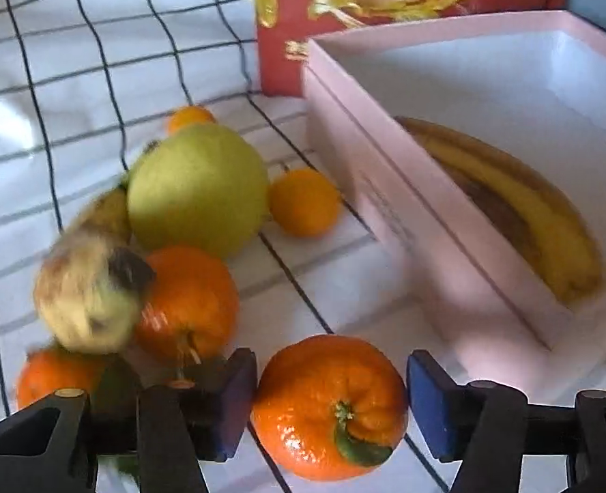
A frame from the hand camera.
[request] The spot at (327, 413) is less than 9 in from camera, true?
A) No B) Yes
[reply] B) Yes
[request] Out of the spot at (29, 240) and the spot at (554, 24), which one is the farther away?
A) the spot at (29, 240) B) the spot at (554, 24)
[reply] B) the spot at (554, 24)
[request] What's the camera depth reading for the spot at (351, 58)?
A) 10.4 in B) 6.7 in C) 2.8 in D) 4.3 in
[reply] A) 10.4 in
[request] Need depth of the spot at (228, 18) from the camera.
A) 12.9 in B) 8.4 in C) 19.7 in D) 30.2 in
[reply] A) 12.9 in
